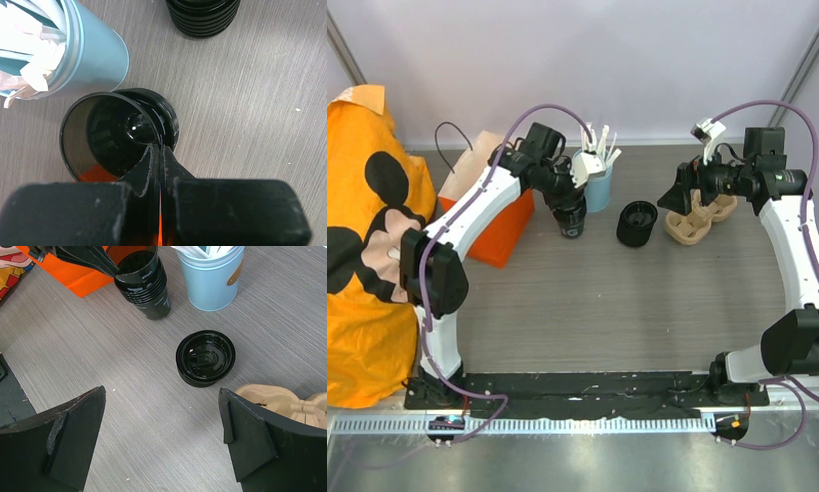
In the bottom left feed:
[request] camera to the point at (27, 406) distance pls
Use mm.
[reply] That's 496mm.
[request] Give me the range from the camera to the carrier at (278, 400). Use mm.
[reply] Depth: 326mm.
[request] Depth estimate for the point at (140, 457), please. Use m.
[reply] It's about 0.405m away.
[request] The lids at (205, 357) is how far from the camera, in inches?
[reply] Roughly 13.0in from the viewpoint.
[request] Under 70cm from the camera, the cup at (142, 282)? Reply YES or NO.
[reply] YES
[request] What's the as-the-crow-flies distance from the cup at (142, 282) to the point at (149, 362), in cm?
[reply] Just about 17.3cm.
